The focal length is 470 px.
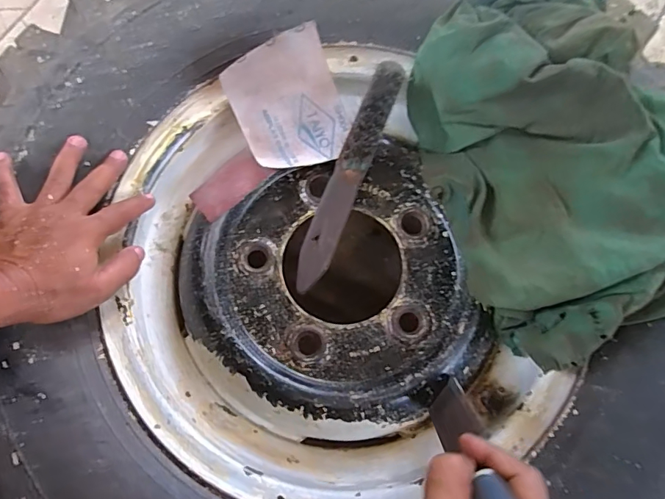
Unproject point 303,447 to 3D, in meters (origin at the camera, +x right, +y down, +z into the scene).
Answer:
(-0.028, 0.185, 0.424)

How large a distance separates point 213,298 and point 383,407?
180 mm

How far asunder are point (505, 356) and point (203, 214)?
0.319m

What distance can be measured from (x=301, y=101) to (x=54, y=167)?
0.234 m

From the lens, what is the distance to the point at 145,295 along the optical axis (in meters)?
0.447

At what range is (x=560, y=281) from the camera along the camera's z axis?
1.296ft

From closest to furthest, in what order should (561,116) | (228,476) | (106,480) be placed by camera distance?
(106,480) < (228,476) < (561,116)

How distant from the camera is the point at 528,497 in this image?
255mm

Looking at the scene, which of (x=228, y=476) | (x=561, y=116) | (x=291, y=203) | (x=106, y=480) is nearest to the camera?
(x=106, y=480)

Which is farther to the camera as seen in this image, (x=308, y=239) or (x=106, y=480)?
(x=308, y=239)

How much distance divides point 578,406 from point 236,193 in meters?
0.351

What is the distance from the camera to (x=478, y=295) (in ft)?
1.373

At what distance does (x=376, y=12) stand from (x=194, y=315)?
1.148ft

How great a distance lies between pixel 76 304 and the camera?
0.369 metres

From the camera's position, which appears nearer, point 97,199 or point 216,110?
point 97,199

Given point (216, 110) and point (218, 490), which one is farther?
point (216, 110)

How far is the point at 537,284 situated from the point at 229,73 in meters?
0.326

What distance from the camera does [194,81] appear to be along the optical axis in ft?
1.551

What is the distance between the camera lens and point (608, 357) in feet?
1.336

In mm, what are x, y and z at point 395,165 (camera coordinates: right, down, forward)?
(61, -81, 483)

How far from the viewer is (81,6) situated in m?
0.484

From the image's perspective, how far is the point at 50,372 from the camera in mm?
358

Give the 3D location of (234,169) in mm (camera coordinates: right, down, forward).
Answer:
(-97, -77, 465)
